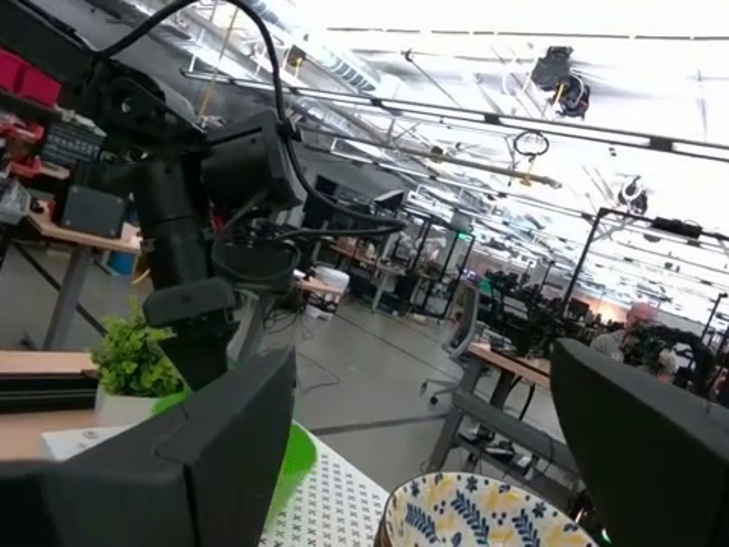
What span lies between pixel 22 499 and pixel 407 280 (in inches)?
209.26

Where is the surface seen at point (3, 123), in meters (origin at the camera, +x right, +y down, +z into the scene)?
(-1.475, -0.612, 2.021)

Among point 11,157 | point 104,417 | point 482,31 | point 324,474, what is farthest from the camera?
point 482,31

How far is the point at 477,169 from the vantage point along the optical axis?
4.704 metres

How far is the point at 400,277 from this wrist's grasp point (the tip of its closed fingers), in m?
5.293

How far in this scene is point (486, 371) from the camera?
276.6cm

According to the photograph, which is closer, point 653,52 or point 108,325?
point 108,325

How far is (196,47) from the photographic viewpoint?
5.057m

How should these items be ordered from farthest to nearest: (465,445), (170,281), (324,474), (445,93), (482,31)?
(445,93) > (482,31) > (465,445) > (324,474) > (170,281)

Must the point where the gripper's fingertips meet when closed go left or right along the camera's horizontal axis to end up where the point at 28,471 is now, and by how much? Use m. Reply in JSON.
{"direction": "left", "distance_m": 0.037}

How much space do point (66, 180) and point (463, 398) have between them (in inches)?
89.24

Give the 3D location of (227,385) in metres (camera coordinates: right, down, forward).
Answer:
(-0.023, 0.018, 0.081)

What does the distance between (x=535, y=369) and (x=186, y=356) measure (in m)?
2.432

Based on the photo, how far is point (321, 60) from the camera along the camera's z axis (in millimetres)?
4853

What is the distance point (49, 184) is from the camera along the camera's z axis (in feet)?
7.817

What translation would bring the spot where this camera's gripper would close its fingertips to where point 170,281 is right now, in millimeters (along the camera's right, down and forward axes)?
(-159, -13, 265)

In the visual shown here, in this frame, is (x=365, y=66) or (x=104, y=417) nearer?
(x=104, y=417)

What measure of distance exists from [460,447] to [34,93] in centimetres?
274.7

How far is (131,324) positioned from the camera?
64.1 centimetres

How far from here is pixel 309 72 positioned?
5.159 m

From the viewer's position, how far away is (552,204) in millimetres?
4267

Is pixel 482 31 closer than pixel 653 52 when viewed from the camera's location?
No

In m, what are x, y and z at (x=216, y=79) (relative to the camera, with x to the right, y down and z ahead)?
(-1.559, -2.040, 5.199)

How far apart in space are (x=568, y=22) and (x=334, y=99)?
2.556 metres

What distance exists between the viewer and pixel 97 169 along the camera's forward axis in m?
2.401

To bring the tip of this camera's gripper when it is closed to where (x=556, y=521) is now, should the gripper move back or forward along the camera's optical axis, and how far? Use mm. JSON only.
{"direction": "forward", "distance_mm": 181}

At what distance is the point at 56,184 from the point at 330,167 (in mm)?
3065
